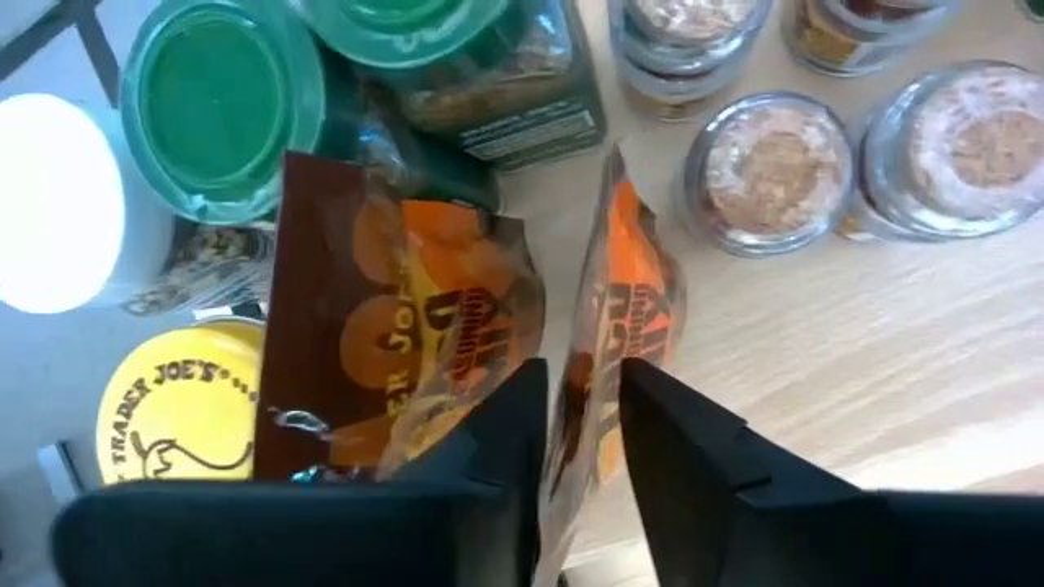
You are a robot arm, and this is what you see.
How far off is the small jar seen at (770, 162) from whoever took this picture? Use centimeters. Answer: Around 12 cm.
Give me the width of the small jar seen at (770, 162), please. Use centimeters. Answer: Around 4 cm.
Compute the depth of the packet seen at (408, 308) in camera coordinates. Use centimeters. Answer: Around 10 cm.
